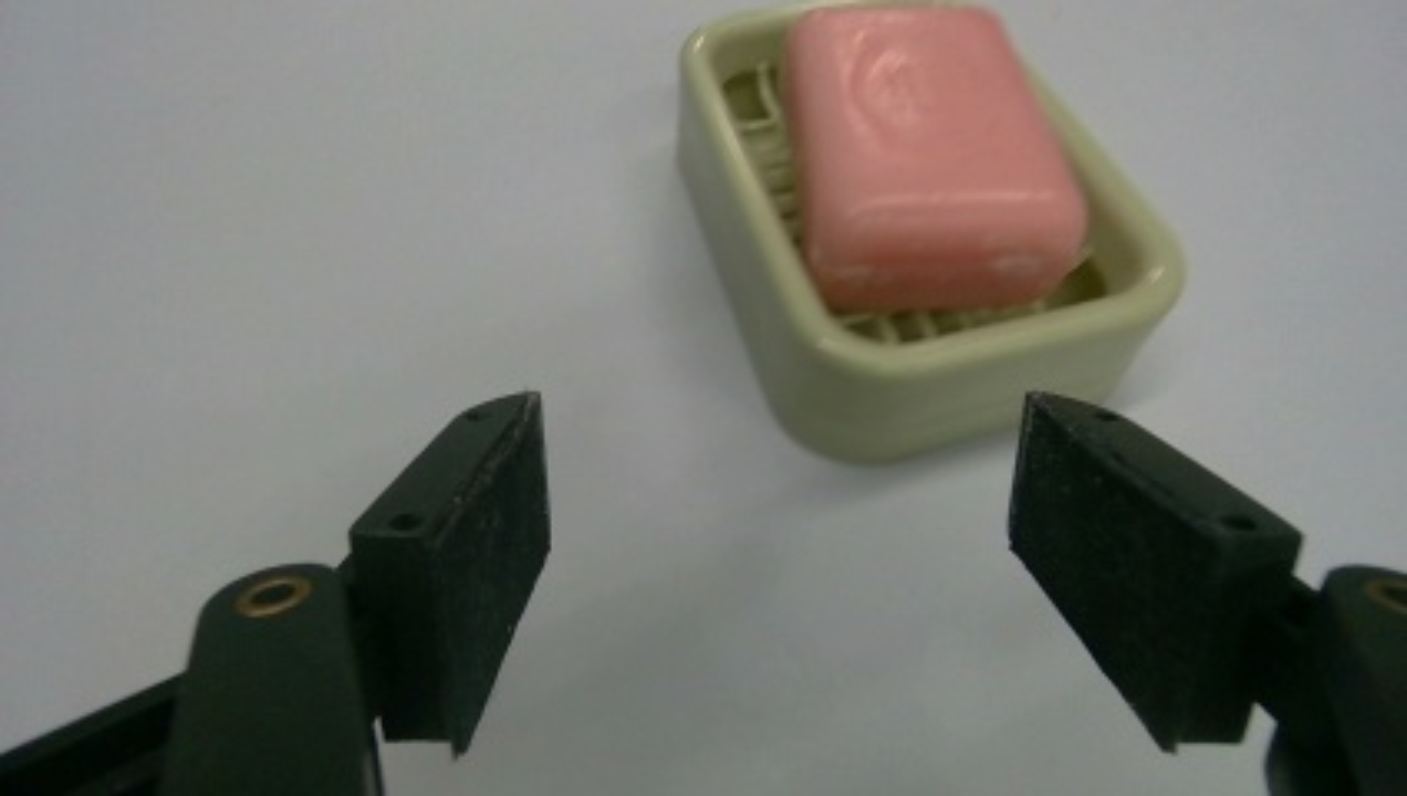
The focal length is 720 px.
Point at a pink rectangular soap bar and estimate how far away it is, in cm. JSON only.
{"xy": [930, 157], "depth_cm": 14.4}
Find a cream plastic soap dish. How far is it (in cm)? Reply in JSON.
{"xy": [897, 389], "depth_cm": 13.8}
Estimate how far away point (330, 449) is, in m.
0.159
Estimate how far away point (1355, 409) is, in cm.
16.3
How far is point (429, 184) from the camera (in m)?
0.205
